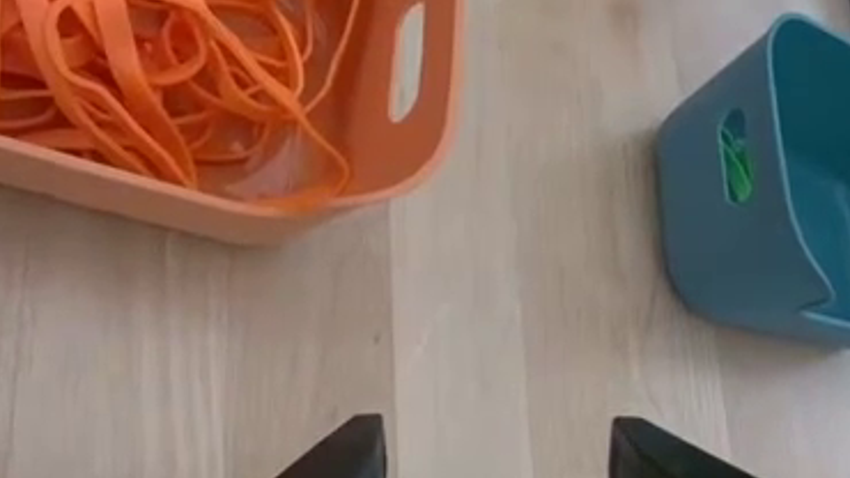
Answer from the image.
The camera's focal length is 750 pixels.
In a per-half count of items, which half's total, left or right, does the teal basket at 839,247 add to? right
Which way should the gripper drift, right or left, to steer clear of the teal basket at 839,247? left
